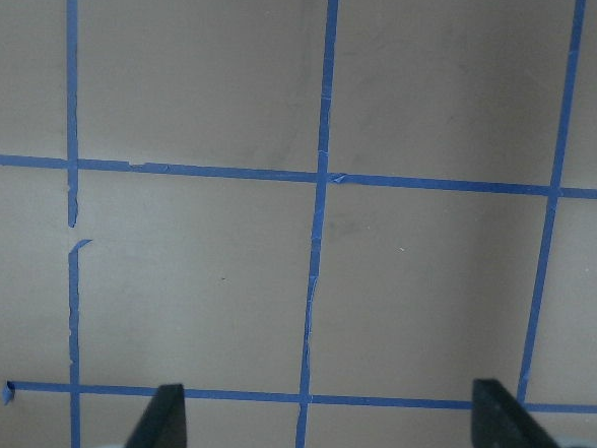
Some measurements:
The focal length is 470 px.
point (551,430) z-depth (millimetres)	522
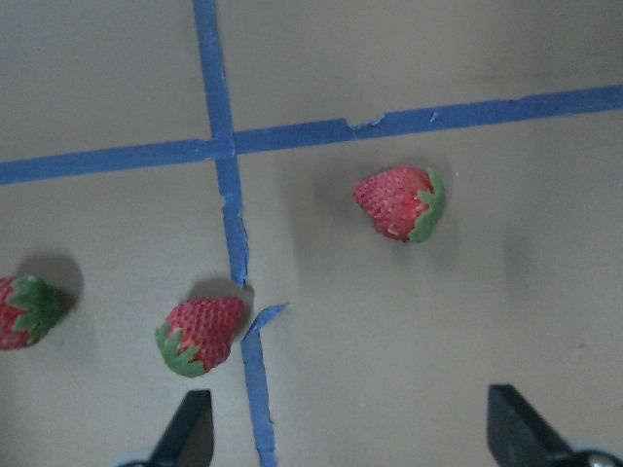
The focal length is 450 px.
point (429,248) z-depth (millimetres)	202
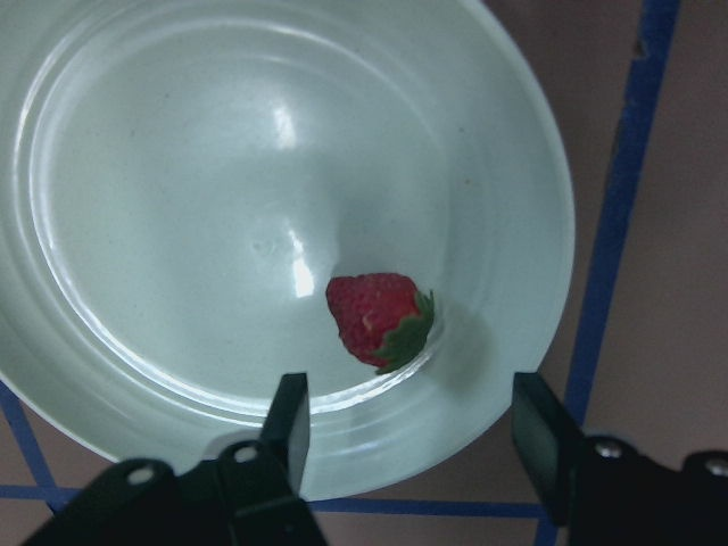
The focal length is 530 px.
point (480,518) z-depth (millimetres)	244
